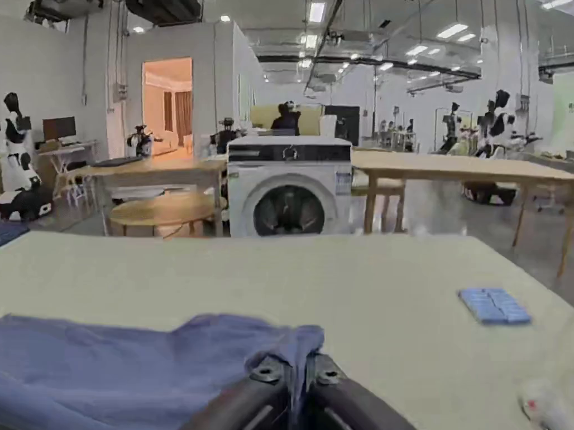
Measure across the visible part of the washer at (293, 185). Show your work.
Actual size ≈ 58.7 cm
Endpoints: (227, 185), (350, 185)
Size in pixels = 350 − 227 = 123 px
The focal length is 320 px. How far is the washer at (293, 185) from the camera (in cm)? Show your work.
Depth = focal length × actual size ÷ size in pixels = 320 × 58.7 ÷ 123 = 152.7 cm
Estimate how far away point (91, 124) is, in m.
5.171
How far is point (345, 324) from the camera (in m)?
0.572
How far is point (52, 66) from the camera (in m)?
4.160
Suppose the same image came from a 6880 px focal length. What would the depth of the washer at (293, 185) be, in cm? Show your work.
Depth = focal length × actual size ÷ size in pixels = 6880 × 58.7 ÷ 123 = 3283.4 cm
